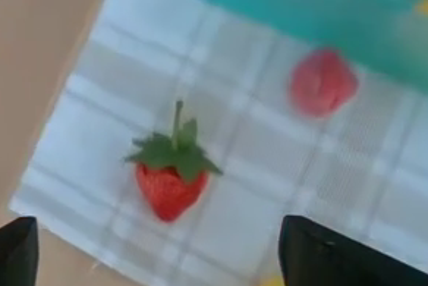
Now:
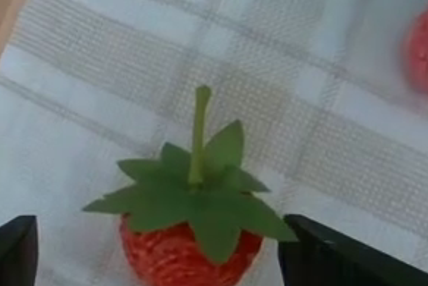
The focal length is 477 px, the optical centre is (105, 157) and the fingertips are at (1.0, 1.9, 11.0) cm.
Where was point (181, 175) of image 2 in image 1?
[167, 145]
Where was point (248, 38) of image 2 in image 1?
[206, 74]
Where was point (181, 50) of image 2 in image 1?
[169, 78]
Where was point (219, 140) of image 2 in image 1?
[186, 127]
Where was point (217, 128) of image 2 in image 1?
[185, 121]
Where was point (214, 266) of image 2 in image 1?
[186, 191]
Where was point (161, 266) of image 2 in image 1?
[158, 192]
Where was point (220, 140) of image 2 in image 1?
[186, 127]
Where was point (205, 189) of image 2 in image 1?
[180, 153]
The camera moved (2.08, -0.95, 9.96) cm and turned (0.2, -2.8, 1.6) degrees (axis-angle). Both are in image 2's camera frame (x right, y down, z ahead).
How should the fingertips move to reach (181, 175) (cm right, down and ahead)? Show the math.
Match in image 1: (167, 145)
Lens distortion: small
With the camera's turn undone = (167, 145) rotated by (-0.2, 2.8, -1.6) degrees = (191, 145)
Disparity in y = 145 − 175 = -30 px
Pixels from centre = 145 − 157 = -12 px
Depth = (focal length × move down − pixels from centre × move ahead) / disparity = (477 × (-0.95) − (-12) × 9.96) / (-30) = (-453.15 − (-119.52)) / (-30) = -333.63 / (-30) = 11.1 cm
Right of the camera = (x − centre x) × depth / focal length = (181 − 105) × 11.1 / 477 = 1.8 cm
Down from the camera = (y − centre y) × depth / focal length = (175 − 157) × 11.1 / 477 = 0.4 cm
From the fingertips = (right, down, depth) − fingertips = (1.8, 0.4, 11.1) − (1.0, 1.9, 11.0) = (0.8, -1.5, 0.1) cm
If I closed now, would that point be between the fingertips? maybe
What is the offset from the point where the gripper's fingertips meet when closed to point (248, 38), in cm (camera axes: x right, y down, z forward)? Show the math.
Match in image 1: (206, 74)
Lens distortion: small
With the camera's turn undone = (206, 74) rotated by (-0.2, 2.8, -1.6) degrees = (228, 72)
Disparity in y = 72 − 38 = 34 px
Pixels from centre = 72 − 157 = -85 px
Depth = (focal length × move down − pixels from centre × move ahead) / disparity = (477 × (-0.95) − (-85) × 9.96) / 34 = (-453.15 − (-846.6)) / 34 = 393.45 / 34 = 11.6 cm
Right of the camera = (x − centre x) × depth / focal length = (248 − 105) × 11.6 / 477 = 3.5 cm
Down from the camera = (y − centre y) × depth / focal length = (38 − 157) × 11.6 / 477 = -2.9 cm
From the fingertips = (right, down, depth) − fingertips = (3.5, -2.9, 11.6) − (1.0, 1.9, 11.0) = (2.5, -4.8, 0.6) cm
If I closed now, would that point be between the fingertips? no
